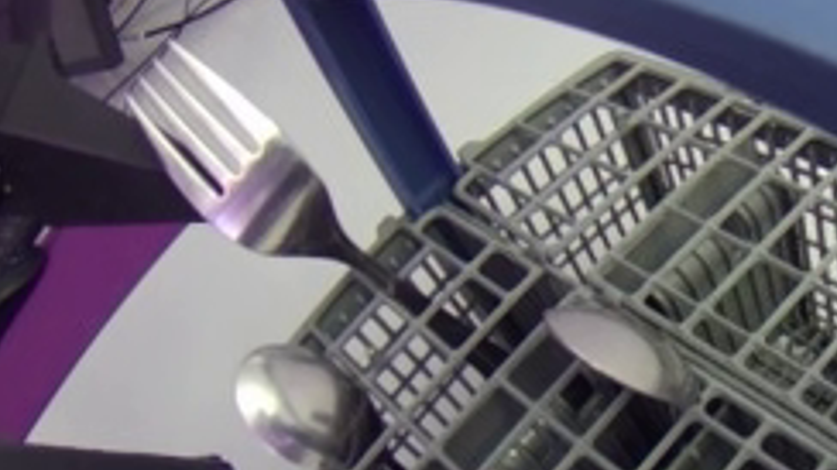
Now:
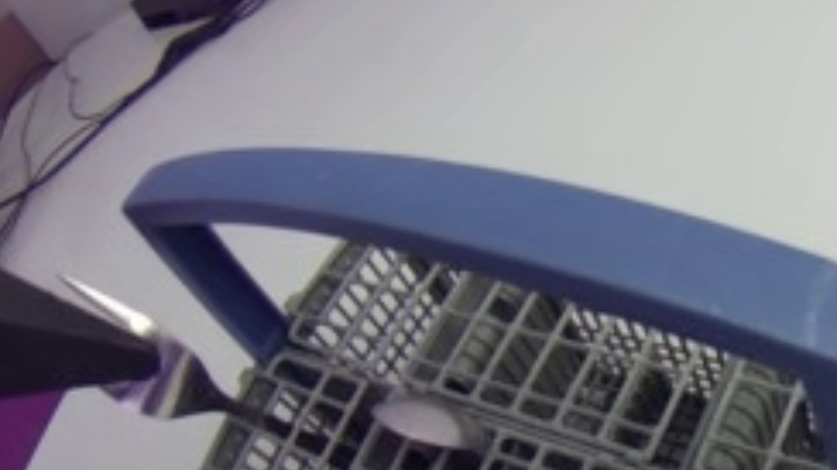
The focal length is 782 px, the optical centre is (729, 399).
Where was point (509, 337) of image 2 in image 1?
[749, 263]
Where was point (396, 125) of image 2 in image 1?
hidden
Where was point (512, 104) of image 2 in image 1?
hidden
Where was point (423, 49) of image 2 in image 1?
out of view
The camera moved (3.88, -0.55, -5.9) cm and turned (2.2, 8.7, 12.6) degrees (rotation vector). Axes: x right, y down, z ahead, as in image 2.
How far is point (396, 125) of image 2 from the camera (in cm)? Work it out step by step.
Same point in image 1: hidden, so can't triangulate
Estimated depth ≈ 49.6 cm
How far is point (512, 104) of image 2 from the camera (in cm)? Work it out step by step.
Same point in image 1: hidden, so can't triangulate
Estimated depth ≈ 48.1 cm
